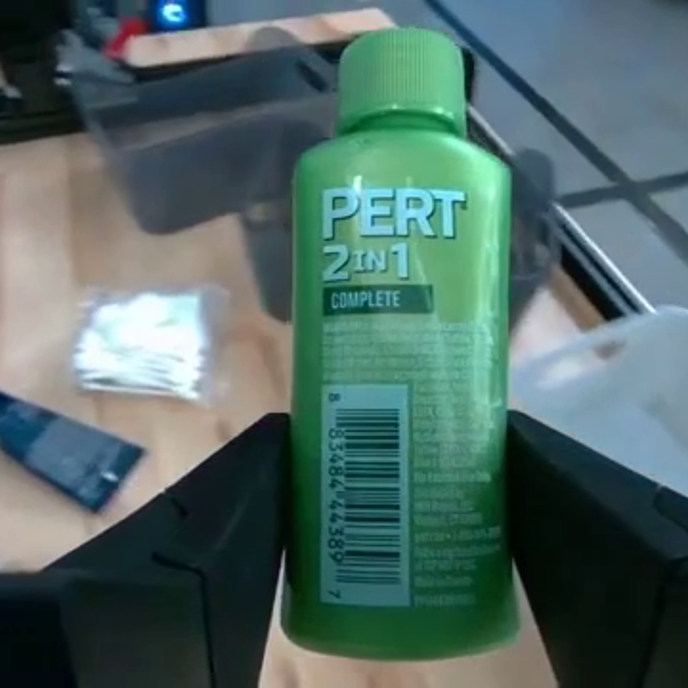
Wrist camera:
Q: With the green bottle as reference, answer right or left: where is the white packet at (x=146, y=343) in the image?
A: left
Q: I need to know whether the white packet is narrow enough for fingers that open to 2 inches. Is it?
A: no
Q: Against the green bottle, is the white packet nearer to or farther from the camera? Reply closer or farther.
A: farther
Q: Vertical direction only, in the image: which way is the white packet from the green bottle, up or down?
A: up
